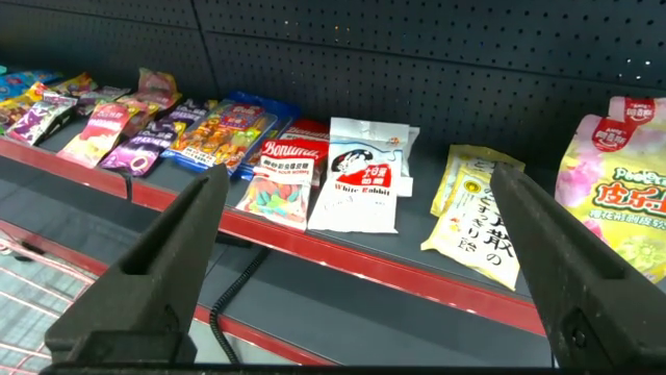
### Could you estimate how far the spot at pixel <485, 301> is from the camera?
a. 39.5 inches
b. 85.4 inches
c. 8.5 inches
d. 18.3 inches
d

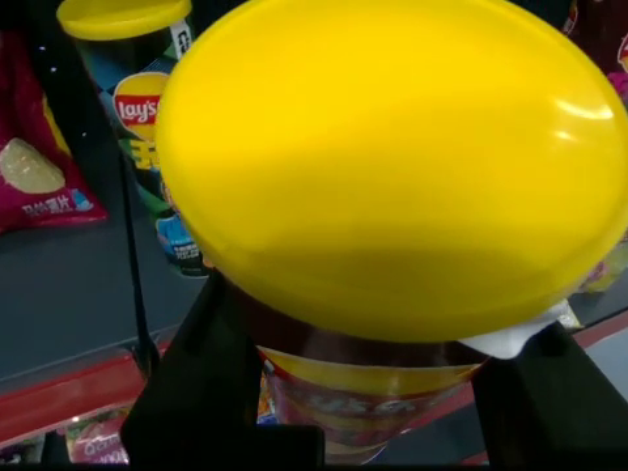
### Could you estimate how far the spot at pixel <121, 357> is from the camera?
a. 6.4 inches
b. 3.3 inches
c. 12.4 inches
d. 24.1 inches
c

